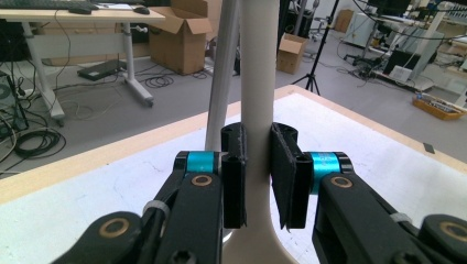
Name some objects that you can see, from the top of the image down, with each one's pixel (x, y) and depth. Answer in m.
black computer mouse: [87, 11]; 1.250 m
cardboard box: [344, 19]; 5.103 m
grey metal pole: [299, 21]; 3.495 m
cardboard box: [449, 29]; 3.114 m
grey metal pole: [228, 32]; 0.188 m
cardboard box: [177, 43]; 2.209 m
white desk: [40, 47]; 1.503 m
cardboard box: [291, 48]; 2.700 m
black tripod: [311, 76]; 1.827 m
orange tray: [422, 105]; 2.588 m
white desk: [44, 210]; 0.319 m

